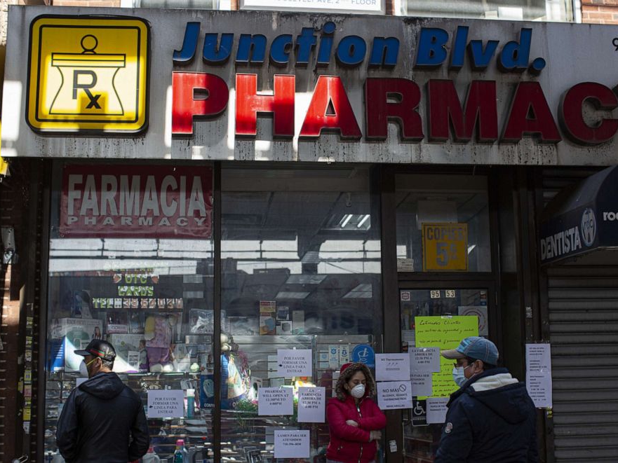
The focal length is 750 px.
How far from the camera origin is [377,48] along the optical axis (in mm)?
7028

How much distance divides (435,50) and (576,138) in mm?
1574

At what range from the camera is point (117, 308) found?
7.06m

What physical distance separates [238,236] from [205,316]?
2.75 feet

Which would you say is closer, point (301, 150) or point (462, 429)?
point (462, 429)

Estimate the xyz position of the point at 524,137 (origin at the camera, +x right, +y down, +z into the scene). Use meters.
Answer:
(2.04, -0.89, 7.09)

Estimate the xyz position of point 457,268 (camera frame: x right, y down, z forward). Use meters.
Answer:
(1.50, 0.38, 7.61)

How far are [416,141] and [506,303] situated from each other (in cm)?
190

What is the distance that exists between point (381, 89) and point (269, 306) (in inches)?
91.3

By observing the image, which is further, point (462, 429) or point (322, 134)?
point (322, 134)

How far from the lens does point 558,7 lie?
8001 mm

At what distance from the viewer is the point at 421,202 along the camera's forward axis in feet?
25.2

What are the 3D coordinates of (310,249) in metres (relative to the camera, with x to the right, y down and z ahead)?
(0.01, 0.18, 7.39)

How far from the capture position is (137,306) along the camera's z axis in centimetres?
707

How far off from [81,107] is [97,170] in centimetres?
74

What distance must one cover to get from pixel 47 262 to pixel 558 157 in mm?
4876

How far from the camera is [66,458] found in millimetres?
5015

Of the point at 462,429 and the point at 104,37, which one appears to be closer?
the point at 462,429

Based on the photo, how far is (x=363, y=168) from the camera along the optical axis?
24.8 feet

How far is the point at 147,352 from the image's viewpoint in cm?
703

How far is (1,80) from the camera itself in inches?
265
